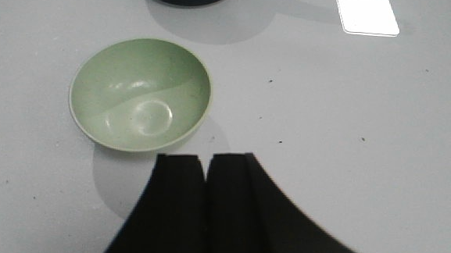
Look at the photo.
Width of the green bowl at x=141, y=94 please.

Just about 5 in.

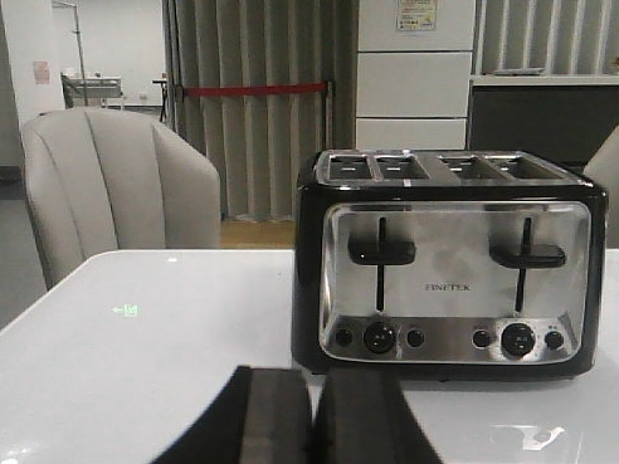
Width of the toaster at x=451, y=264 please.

Just about 10 in.

